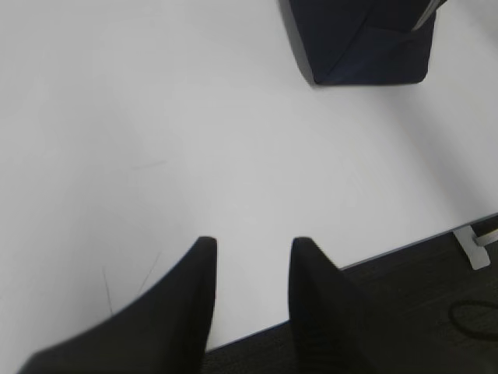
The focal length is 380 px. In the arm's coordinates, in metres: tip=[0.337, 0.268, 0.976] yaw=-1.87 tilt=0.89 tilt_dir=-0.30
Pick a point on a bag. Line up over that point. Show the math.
Bag: at (360, 42)
Going straight down, the gripper lands at: (252, 350)
Offset right in the picture ≈ 0.114 m
Offset up in the picture ≈ 0.292 m
Picture right, in the arm's axes = (cos(yaw), sin(yaw)) = (cos(-1.87), sin(-1.87)) = (-0.295, -0.956)
Picture up, in the arm's axes = (-sin(yaw), cos(yaw)) = (0.956, -0.295)
Move = offset right * picture right + offset up * picture up = 0.114 * (-0.295, -0.956) + 0.292 * (0.956, -0.295) = (0.246, -0.195) m
New position = tip + move = (0.337, 0.268) + (0.246, -0.195) = (0.583, 0.073) m
Distance to move = sqrt(0.246^2 + (-0.195)^2) = 0.314 m
Lined up to begin with (within 0.02 m)? 0.314 >= 0.02, so no
